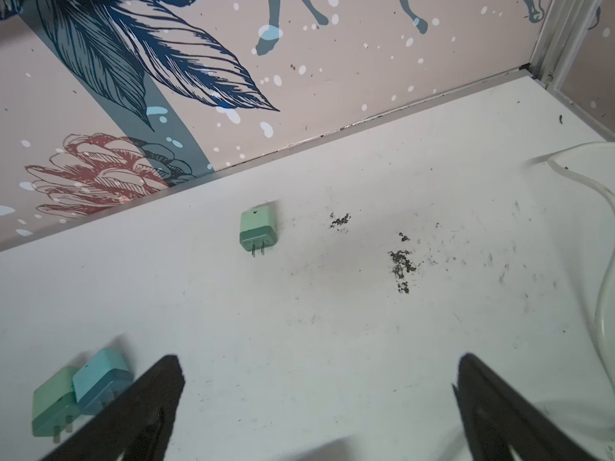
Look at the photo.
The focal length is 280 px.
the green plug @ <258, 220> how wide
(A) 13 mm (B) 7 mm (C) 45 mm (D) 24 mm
(C) 45 mm
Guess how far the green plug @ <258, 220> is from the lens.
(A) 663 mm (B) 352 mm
(B) 352 mm
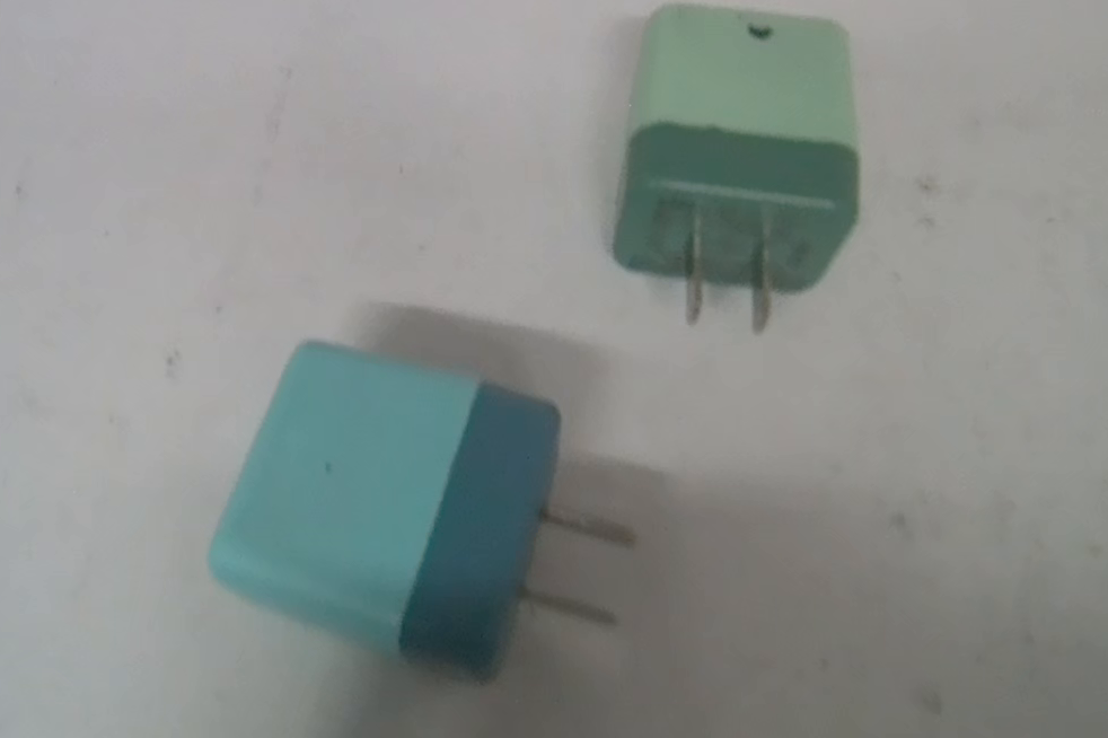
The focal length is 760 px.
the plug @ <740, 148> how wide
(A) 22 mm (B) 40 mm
(B) 40 mm
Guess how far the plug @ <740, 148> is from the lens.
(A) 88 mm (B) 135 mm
(B) 135 mm
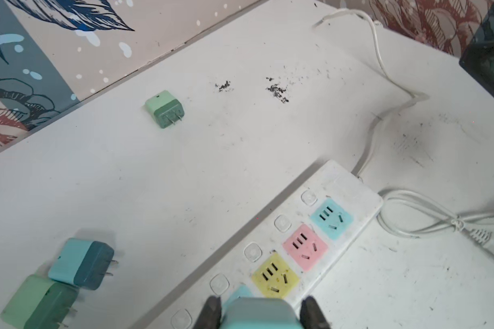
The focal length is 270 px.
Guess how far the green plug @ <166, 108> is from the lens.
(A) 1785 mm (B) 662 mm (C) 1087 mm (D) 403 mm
(D) 403 mm
